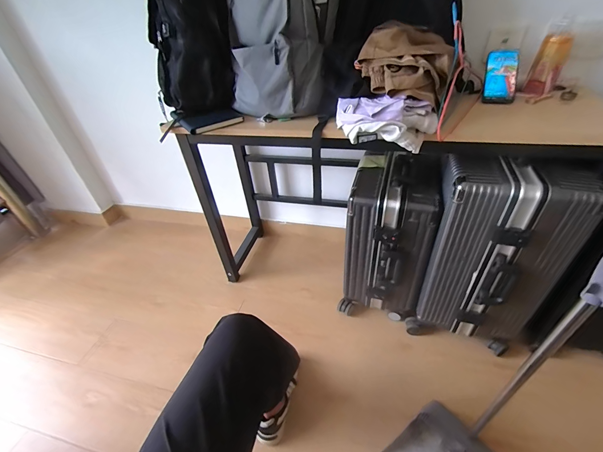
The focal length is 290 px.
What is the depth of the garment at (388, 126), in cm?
67.8
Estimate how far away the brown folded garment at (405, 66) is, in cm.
69.1
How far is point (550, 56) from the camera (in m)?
0.732
